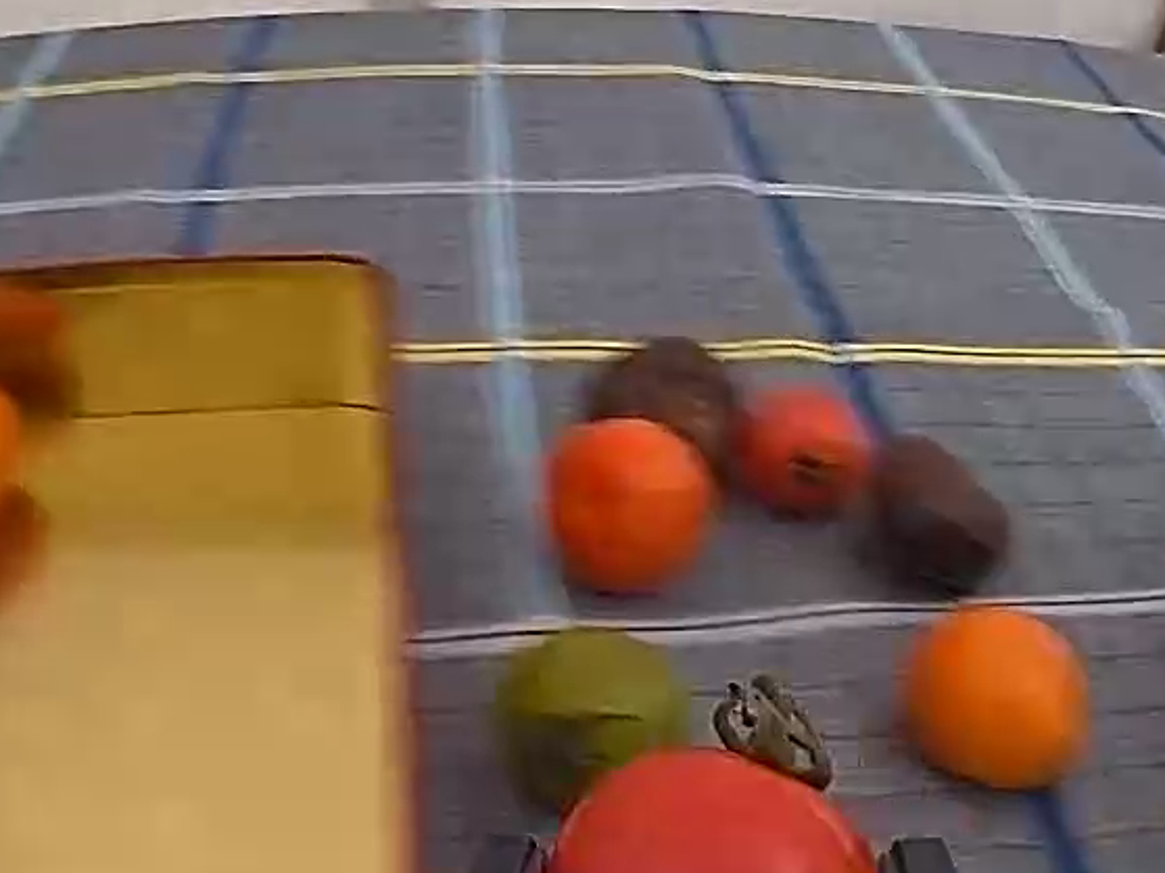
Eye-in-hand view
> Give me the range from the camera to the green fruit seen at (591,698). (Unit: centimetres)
23.9 centimetres
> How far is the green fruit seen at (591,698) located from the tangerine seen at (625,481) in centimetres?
6.3 centimetres
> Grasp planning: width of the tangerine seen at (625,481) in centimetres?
3.7 centimetres
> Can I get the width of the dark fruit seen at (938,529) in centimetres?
3.8 centimetres
